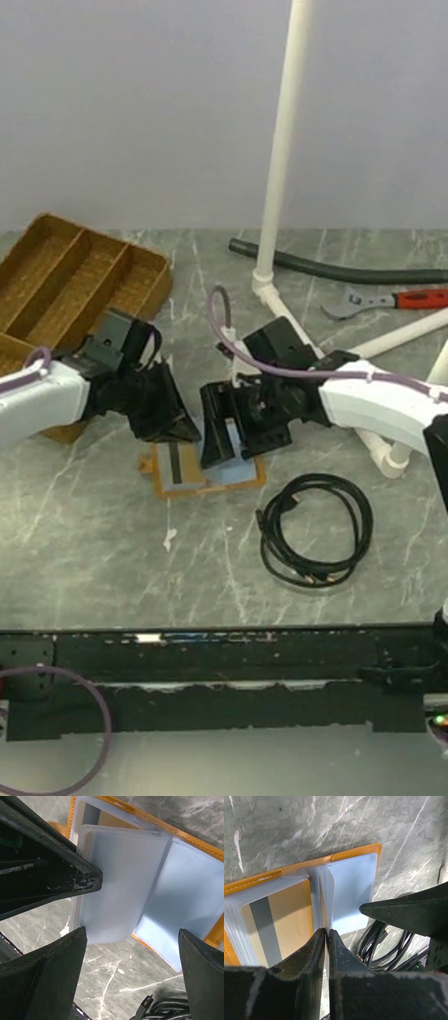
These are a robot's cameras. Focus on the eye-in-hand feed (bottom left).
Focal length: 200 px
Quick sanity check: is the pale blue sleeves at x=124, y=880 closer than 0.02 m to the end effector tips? no
